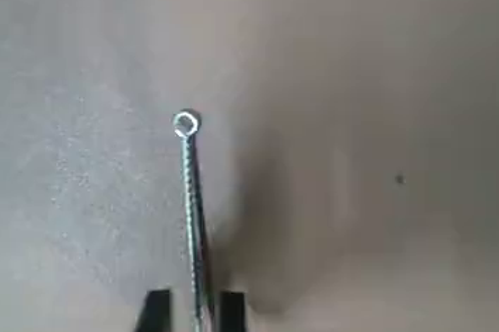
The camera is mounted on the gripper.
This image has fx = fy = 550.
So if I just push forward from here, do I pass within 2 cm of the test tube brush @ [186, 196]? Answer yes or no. no
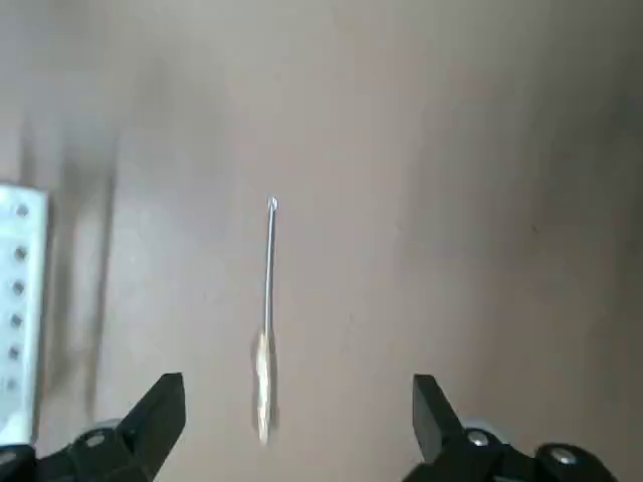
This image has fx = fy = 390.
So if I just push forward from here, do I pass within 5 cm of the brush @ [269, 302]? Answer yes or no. yes
